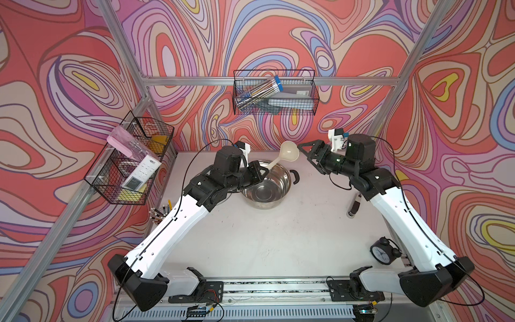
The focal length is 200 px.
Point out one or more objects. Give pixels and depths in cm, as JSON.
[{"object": "yellow object in basket", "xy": [157, 142], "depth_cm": 79.2}, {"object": "white remote control", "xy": [146, 168], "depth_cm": 69.3}, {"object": "black alarm clock", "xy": [376, 249], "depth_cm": 81.3}, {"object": "tube of straws blue cap", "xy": [273, 86], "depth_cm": 78.9}, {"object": "pink box in basket", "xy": [119, 136], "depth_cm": 75.2}, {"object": "grey white box in basket", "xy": [298, 96], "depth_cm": 90.0}]
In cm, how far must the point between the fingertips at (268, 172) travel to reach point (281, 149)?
18.0
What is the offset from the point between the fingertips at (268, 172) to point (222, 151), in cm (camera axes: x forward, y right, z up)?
-19.0, -12.2, 5.4
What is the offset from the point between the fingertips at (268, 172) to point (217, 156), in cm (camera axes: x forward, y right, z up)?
-19.2, -13.5, 4.3
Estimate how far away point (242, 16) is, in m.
0.753
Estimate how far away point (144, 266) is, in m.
0.388
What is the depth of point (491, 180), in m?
0.560
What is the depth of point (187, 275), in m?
0.608
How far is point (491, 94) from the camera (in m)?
0.565
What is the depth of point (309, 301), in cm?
74.0
